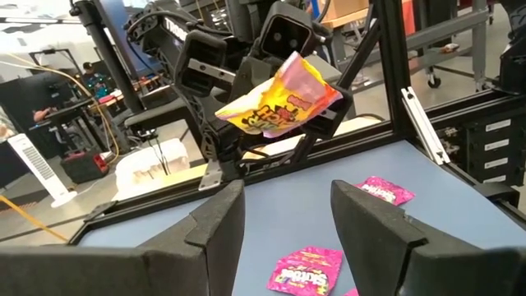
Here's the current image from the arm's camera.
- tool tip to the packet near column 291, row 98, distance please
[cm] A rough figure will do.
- The gap is 9 cm.
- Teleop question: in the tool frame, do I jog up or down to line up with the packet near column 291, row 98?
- Shift up.
